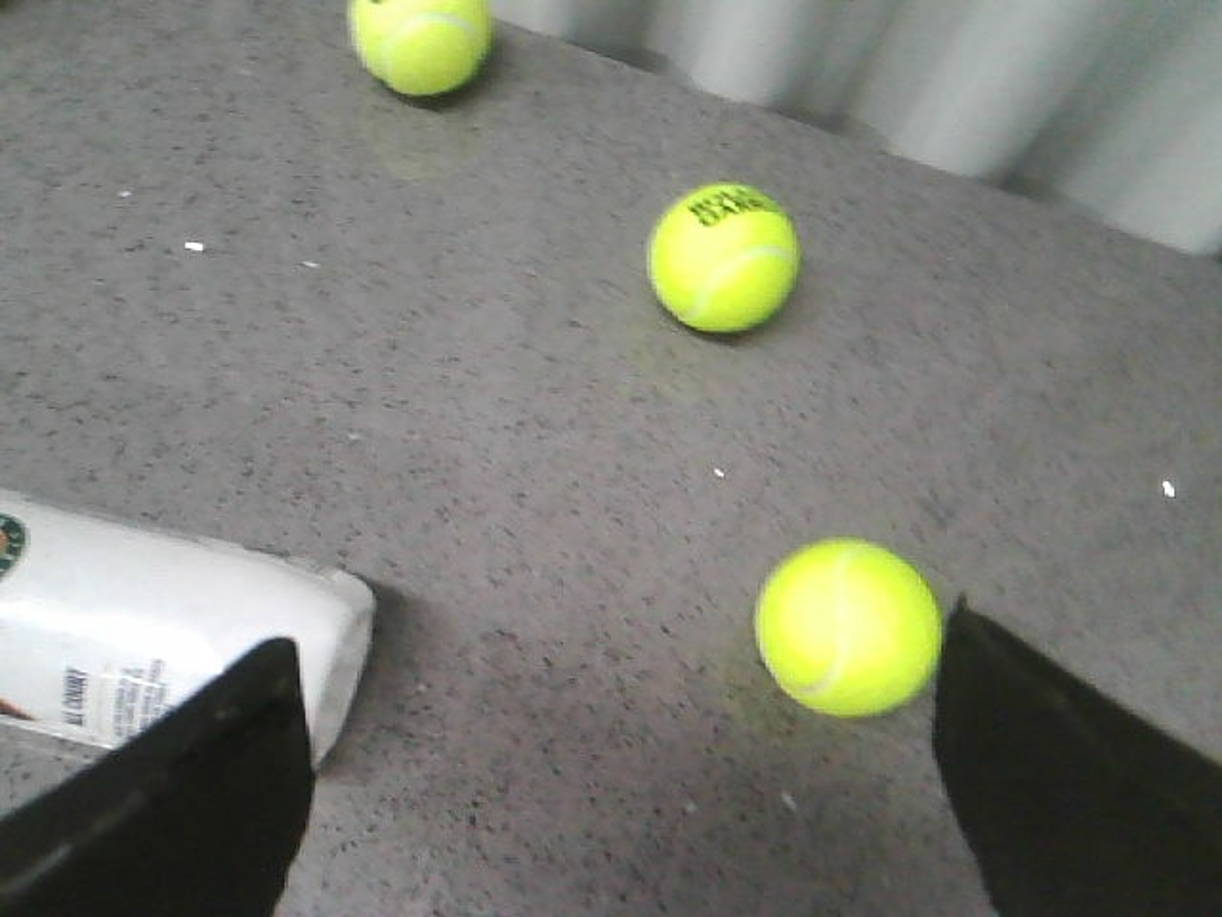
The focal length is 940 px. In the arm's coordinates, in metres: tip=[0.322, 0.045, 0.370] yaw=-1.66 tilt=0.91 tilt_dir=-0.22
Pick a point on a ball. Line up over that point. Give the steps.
Ball: at (850, 627)
Where the gripper would land: (509, 901)
Error right in the image: about 0.113 m
Error up in the image: about 0.081 m
Image right, in the arm's axes = (cos(yaw), sin(yaw)) = (cos(-1.66), sin(-1.66)) = (-0.089, -0.996)
Image up, in the arm's axes = (-sin(yaw), cos(yaw)) = (0.996, -0.089)
Move = error right * image right + error up * image up = 0.113 * (-0.089, -0.996) + 0.081 * (0.996, -0.089) = (0.071, -0.120) m
Goal = tip + move = (0.322, 0.045) + (0.071, -0.120) = (0.393, -0.075) m
Distance to move = sqrt(0.071^2 + (-0.120)^2) = 0.139 m
Lined up before the move (within 0.02 m)? 0.139 >= 0.02, so no
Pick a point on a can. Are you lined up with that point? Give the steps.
Can: at (174, 640)
Where the gripper would land: (509, 901)
Error right in the image: about -0.108 m
Error up in the image: about 0.064 m
Image right, in the arm's axes = (cos(yaw), sin(yaw)) = (cos(-1.66), sin(-1.66)) = (-0.089, -0.996)
Image up, in the arm's axes = (-sin(yaw), cos(yaw)) = (0.996, -0.089)
Move = error right * image right + error up * image up = -0.108 * (-0.089, -0.996) + 0.064 * (0.996, -0.089) = (0.073, 0.102) m
Goal = tip + move = (0.322, 0.045) + (0.073, 0.102) = (0.395, 0.147) m
Distance to move = sqrt(0.073^2 + 0.102^2) = 0.125 m
Lined up (within 0.02 m)? 0.125 >= 0.02, so no
